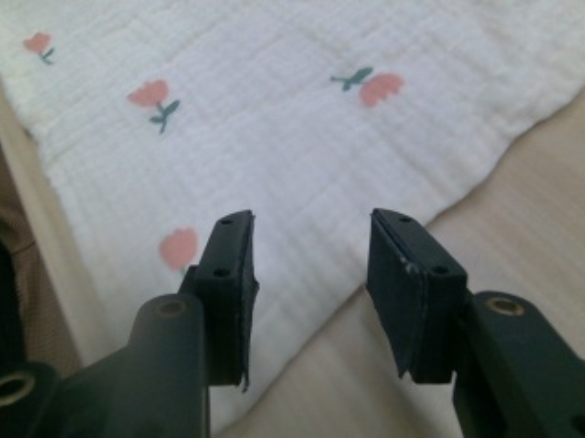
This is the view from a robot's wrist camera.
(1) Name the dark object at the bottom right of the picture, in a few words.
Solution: a black gripper finger
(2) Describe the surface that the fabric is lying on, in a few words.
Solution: a light wooden tabletop
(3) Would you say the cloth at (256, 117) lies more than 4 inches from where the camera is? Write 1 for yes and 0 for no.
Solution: 1
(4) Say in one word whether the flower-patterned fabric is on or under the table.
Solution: on
